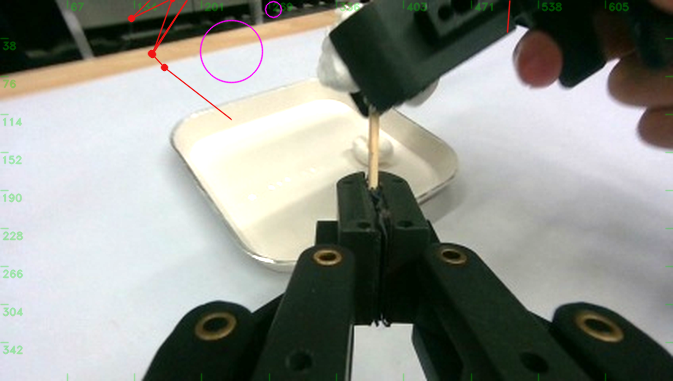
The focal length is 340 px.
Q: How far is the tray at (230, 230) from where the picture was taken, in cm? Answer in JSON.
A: {"result_cm": 17.2}
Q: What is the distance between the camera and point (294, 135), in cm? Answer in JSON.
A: {"result_cm": 25.8}
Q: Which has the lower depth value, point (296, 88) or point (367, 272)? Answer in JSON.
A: {"result": "point (367, 272)"}
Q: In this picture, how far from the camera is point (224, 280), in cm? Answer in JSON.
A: {"result_cm": 17.2}
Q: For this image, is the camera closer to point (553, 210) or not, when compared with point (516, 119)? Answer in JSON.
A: {"result": true}
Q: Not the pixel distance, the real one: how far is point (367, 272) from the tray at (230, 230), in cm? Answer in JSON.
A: {"result_cm": 11.2}
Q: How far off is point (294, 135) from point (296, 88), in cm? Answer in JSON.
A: {"result_cm": 4.6}
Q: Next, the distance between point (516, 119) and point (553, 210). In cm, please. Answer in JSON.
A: {"result_cm": 10.7}
